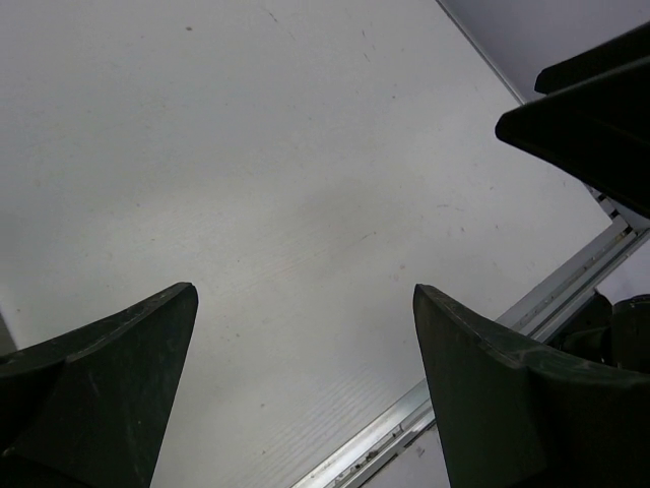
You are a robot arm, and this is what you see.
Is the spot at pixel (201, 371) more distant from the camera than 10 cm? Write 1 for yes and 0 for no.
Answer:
1
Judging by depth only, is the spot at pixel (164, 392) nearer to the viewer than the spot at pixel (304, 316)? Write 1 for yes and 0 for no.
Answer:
1
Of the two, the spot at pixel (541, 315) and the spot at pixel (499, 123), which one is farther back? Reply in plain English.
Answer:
The spot at pixel (541, 315) is more distant.
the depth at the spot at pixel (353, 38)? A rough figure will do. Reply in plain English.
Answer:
The depth is 54 cm.
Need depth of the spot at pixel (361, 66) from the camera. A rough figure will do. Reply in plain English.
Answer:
Looks like 53 cm.
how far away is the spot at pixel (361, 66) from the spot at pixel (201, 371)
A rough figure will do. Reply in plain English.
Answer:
Roughly 42 cm in a straight line.
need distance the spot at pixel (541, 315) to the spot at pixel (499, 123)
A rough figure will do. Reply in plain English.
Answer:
About 36 cm apart.
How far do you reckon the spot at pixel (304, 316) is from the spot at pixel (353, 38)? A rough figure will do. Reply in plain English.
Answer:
Best guess: 39 cm.
